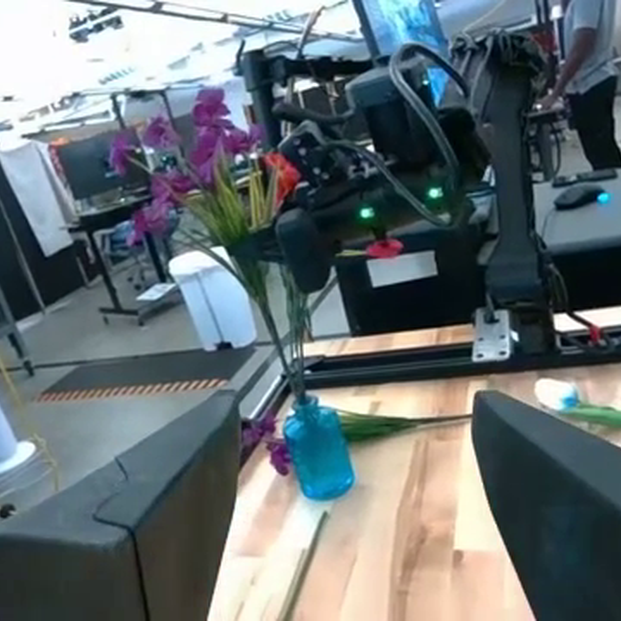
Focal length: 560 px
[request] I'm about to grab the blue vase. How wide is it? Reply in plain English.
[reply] The estimated width of the blue vase is 6.0 centimetres.
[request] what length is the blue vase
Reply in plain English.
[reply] Based on the photo, the length of the blue vase is estimated at 11.1 centimetres.
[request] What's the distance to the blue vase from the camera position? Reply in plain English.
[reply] The blue vase sits 59.4 centimetres from the camera.
